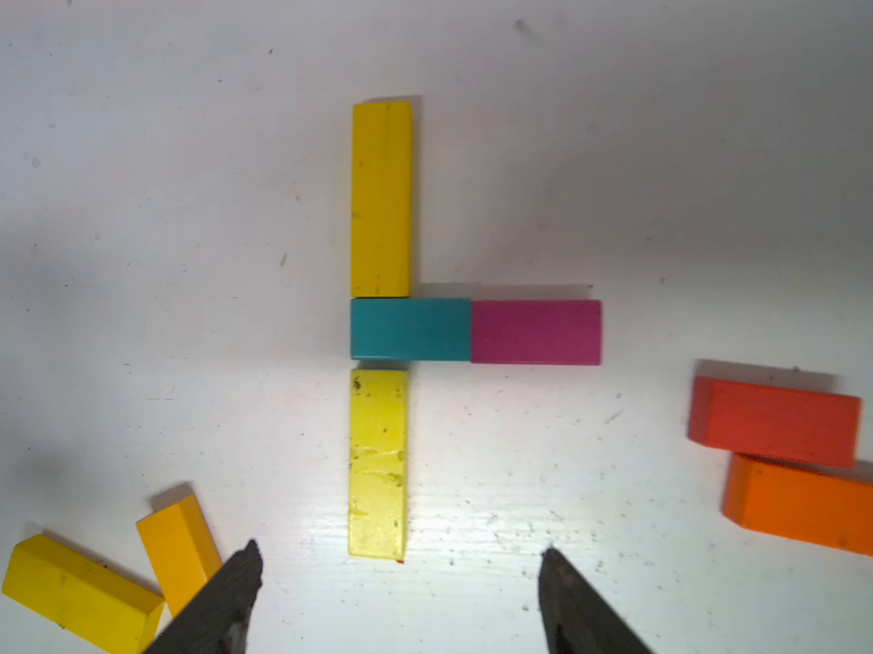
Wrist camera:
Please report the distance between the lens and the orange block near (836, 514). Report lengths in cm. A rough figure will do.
17 cm.
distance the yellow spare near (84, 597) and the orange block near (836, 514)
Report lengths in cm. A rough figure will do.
Roughly 38 cm in a straight line.
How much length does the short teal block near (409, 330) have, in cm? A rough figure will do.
Roughly 6 cm.
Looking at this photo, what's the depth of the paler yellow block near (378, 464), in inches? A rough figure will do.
I'd estimate 8 in.
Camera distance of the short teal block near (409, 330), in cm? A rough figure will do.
Looks like 19 cm.
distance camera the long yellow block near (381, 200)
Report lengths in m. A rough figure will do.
About 0.19 m from the camera.
